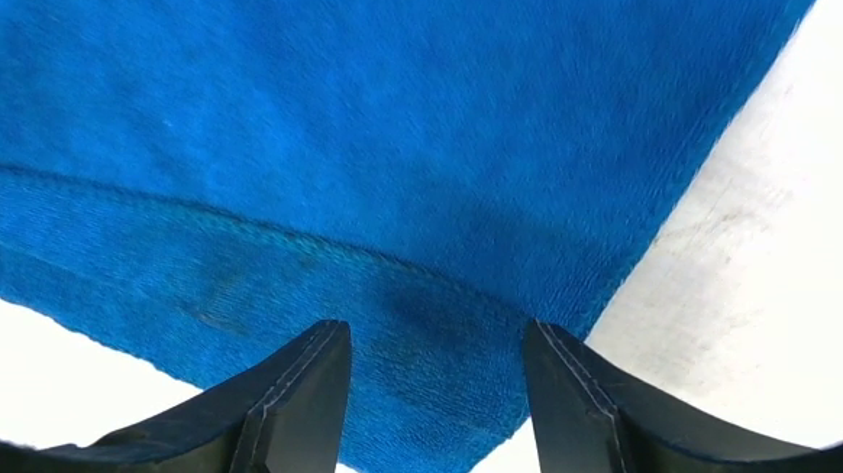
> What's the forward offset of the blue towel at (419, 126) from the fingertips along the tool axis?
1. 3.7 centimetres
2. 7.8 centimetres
1
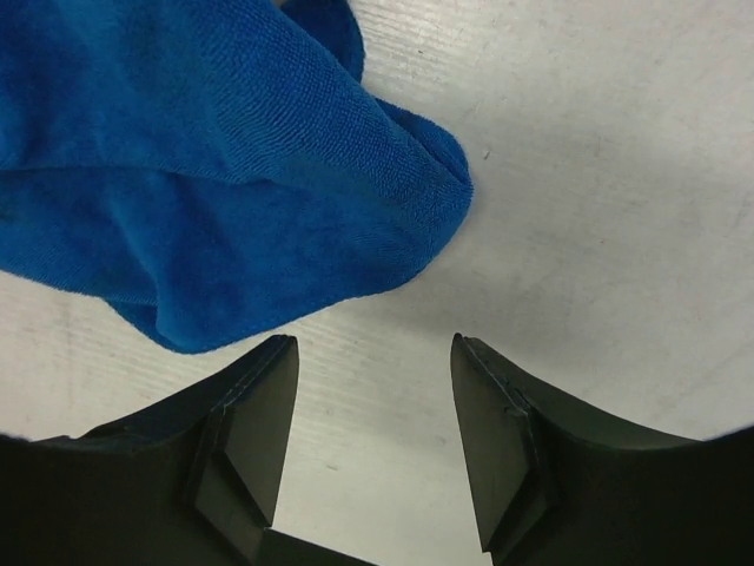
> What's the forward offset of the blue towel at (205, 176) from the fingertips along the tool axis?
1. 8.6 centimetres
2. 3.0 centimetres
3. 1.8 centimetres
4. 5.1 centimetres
4
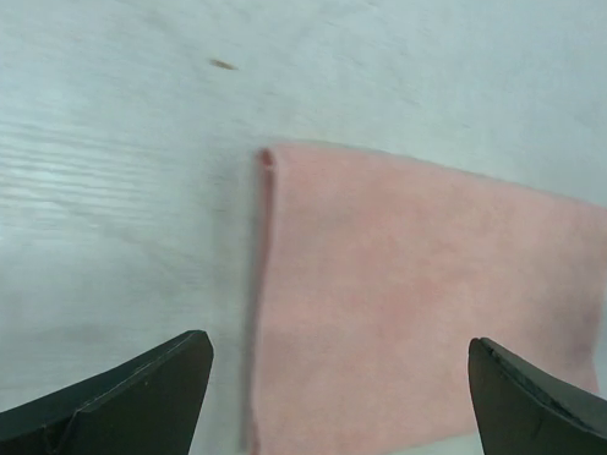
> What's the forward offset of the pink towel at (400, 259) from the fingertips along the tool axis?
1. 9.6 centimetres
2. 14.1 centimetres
2
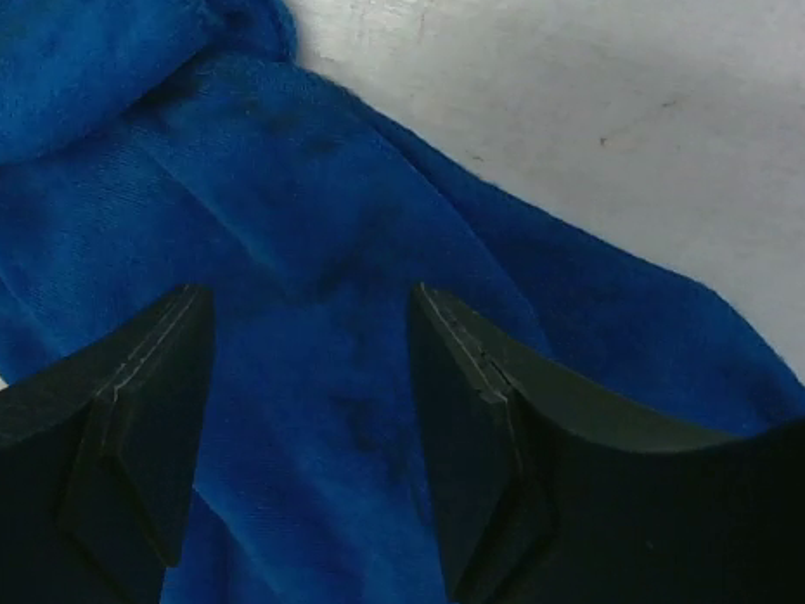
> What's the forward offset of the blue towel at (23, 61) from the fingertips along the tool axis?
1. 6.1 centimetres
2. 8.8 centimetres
1
